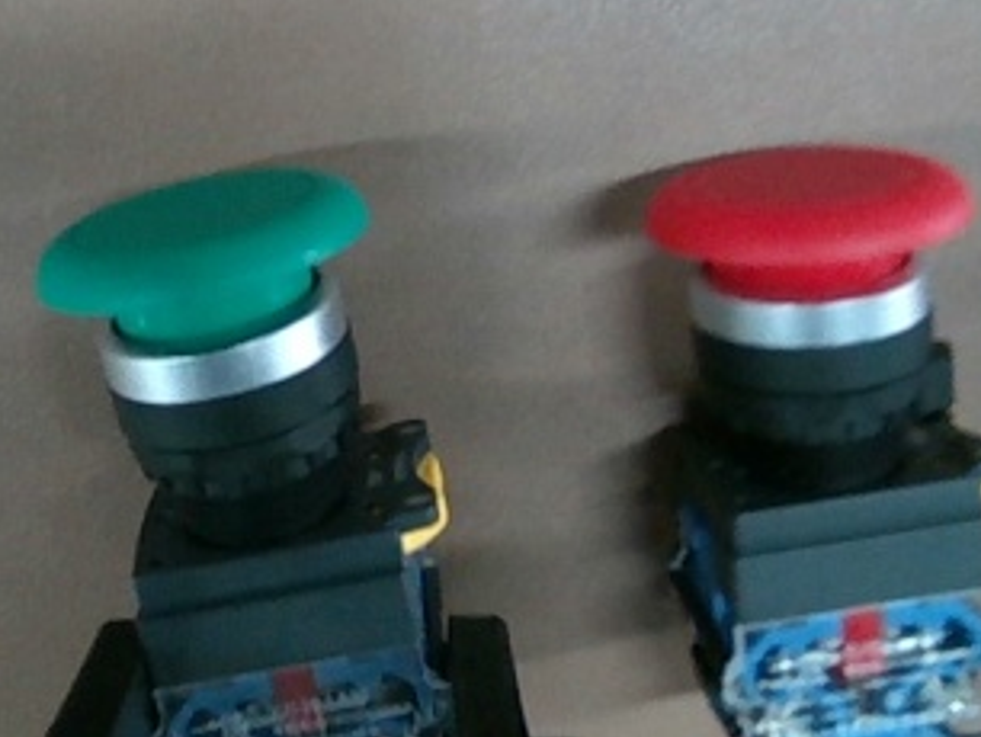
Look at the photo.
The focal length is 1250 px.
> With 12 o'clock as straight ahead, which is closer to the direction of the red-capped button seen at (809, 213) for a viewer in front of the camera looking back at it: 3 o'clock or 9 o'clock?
9 o'clock
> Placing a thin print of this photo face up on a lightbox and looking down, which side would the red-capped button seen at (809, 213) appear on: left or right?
right
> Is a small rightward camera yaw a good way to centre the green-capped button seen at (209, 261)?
no
